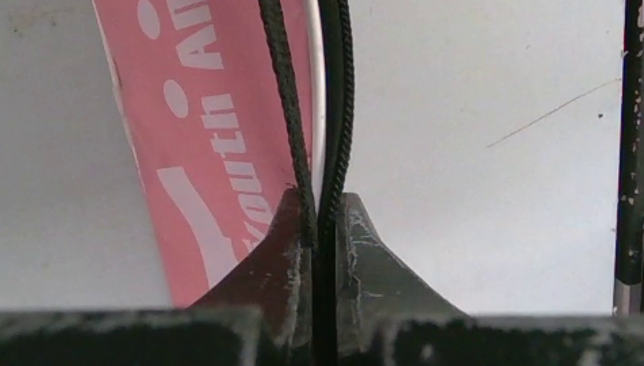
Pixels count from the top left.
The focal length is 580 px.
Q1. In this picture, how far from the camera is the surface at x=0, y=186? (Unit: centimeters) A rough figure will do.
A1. 25 centimeters.

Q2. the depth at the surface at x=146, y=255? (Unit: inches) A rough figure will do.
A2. 11 inches.

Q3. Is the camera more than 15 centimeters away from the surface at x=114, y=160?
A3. Yes.

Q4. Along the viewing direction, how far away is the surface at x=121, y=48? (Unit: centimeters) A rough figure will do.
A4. 22 centimeters.

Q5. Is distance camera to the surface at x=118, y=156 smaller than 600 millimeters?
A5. Yes.

